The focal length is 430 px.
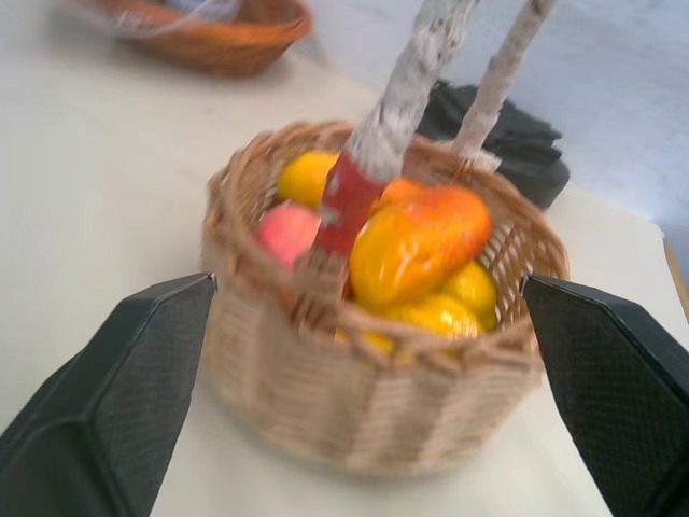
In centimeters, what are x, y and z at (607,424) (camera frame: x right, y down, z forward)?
(4.5, 2.8, 7.0)

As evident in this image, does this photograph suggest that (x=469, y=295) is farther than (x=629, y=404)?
Yes

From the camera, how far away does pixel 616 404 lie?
6.8 cm

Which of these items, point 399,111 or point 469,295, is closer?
point 399,111

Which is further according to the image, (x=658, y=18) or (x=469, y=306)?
(x=658, y=18)

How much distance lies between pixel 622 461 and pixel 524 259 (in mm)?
201

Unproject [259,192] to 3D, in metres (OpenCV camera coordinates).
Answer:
(-0.047, -0.039, 0.256)

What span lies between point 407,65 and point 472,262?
0.510 ft

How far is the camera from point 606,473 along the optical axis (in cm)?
7.0

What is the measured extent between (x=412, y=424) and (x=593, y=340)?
118 millimetres

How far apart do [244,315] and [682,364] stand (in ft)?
0.449

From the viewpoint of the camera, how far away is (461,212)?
0.241 metres

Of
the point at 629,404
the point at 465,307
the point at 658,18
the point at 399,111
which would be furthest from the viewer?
the point at 658,18

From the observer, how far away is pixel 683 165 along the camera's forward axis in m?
0.555

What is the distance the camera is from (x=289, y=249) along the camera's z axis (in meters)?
0.210

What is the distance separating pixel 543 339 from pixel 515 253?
179 millimetres

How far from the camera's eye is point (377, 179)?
0.399 ft

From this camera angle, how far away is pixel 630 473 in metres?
0.064

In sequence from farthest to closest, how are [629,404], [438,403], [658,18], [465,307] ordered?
[658,18], [465,307], [438,403], [629,404]

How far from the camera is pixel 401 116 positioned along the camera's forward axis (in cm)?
11.7

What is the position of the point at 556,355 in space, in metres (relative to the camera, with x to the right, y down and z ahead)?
(0.045, 0.020, 0.086)

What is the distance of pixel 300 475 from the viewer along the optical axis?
0.203m

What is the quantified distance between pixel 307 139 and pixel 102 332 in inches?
9.03
